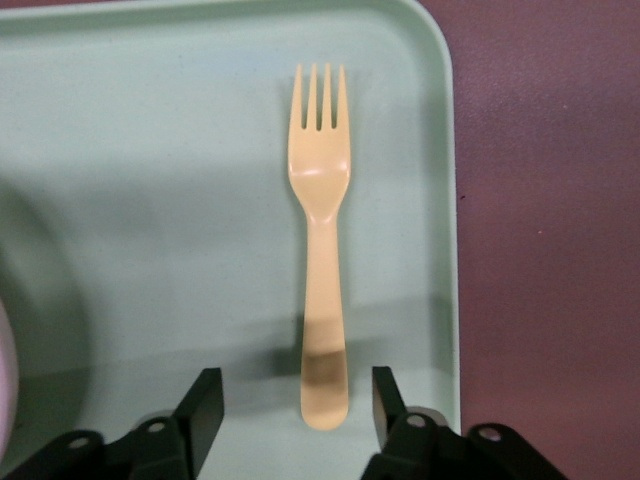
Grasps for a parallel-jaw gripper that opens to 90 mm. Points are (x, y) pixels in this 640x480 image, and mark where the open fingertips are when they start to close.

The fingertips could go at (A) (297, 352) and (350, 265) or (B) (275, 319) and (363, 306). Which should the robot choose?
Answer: B

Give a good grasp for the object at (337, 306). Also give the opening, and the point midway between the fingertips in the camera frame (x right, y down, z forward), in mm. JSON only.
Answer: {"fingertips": [[279, 264], [362, 259]], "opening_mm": 36, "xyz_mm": [0, 9, 167]}

